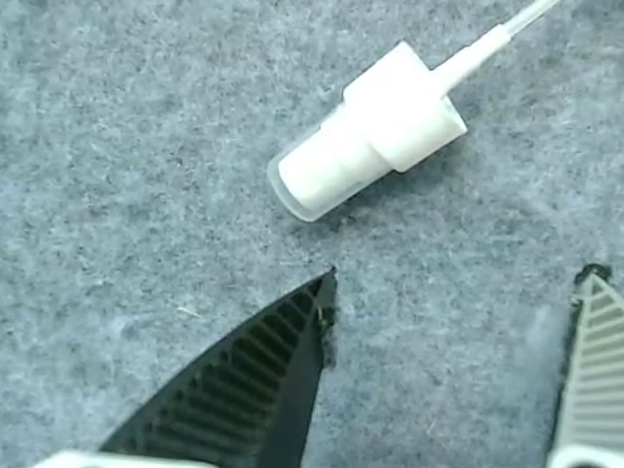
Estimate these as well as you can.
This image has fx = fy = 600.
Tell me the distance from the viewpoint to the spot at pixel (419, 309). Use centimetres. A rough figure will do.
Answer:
The camera is 14 centimetres from the spot at pixel (419, 309).
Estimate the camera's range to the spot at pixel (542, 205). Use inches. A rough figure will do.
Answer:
It's roughly 5 inches from the lens.
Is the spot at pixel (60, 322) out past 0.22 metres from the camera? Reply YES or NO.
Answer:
NO
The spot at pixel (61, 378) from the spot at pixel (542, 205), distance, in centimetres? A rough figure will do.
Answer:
I'd say 13 centimetres.
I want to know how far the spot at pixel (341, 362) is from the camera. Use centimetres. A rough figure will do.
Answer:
About 15 centimetres from the camera.
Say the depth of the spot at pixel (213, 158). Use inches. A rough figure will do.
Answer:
I'd estimate 6 inches.
